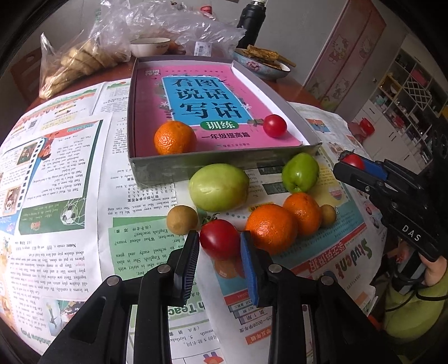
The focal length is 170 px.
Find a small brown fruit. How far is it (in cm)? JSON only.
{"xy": [181, 217], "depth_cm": 12.3}
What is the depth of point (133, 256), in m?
0.116
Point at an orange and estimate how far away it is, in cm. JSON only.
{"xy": [271, 225], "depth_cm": 12.0}
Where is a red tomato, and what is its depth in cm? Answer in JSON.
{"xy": [274, 124], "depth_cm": 20.0}
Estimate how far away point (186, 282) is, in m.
0.074
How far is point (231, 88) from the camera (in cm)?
28.3
